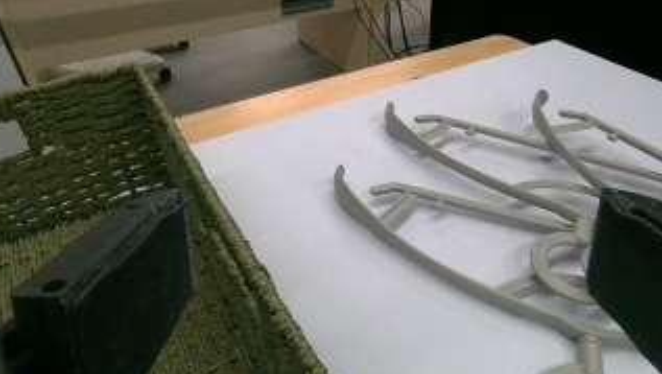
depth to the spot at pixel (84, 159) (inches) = 13.5
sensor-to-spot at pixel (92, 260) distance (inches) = 2.6
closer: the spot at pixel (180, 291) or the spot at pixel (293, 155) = spot at pixel (180, 291)
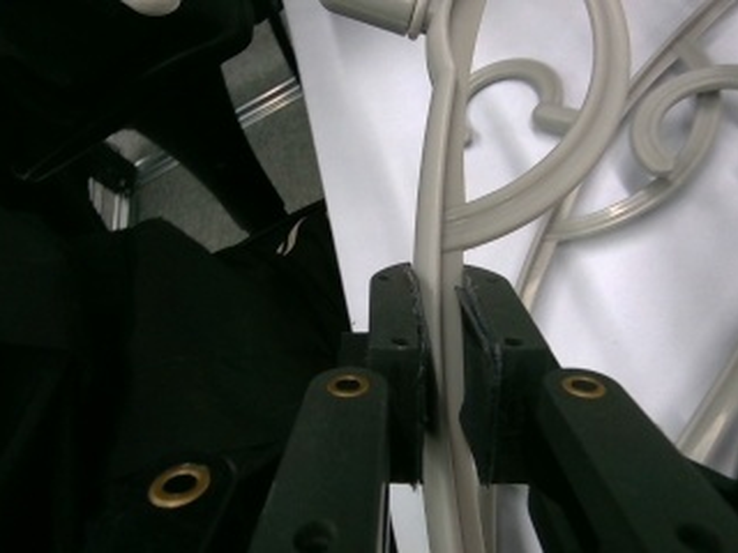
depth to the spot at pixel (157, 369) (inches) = 12.0
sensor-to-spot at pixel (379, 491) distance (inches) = 2.1
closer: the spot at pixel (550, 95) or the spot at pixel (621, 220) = spot at pixel (621, 220)
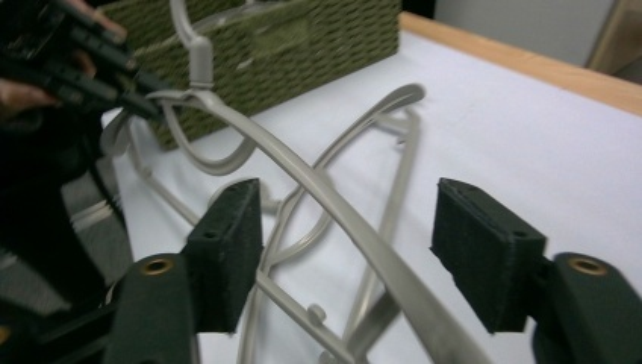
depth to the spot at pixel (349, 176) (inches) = 13.2
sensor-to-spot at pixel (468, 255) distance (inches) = 3.4
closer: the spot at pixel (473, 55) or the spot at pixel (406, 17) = spot at pixel (473, 55)
